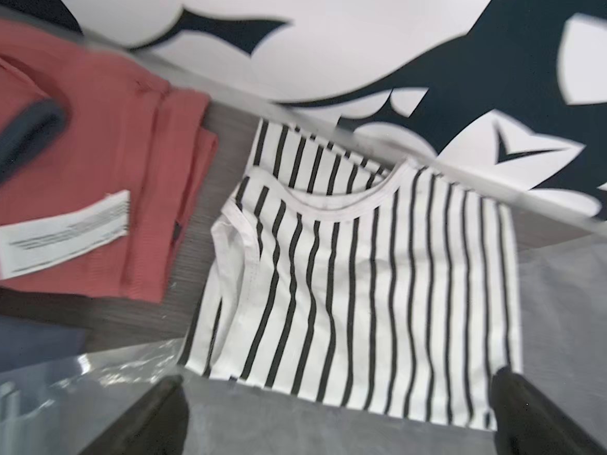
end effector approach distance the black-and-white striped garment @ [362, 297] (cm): 16
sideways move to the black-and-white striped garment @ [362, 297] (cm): right 3
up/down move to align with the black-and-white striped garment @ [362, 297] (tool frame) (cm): down 10
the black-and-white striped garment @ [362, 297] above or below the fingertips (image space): above
